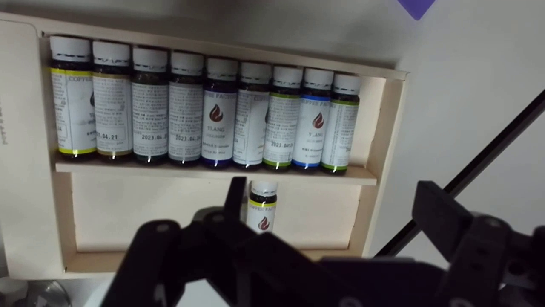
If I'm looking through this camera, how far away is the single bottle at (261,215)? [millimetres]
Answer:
255 millimetres.
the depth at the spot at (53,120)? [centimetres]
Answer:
20.5 centimetres or so.
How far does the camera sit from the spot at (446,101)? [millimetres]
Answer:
Roughly 279 millimetres.
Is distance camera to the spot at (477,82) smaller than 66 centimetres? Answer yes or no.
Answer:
yes
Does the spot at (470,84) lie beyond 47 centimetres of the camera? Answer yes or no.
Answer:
no
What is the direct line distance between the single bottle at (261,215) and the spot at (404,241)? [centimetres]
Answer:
Around 16.4 centimetres.
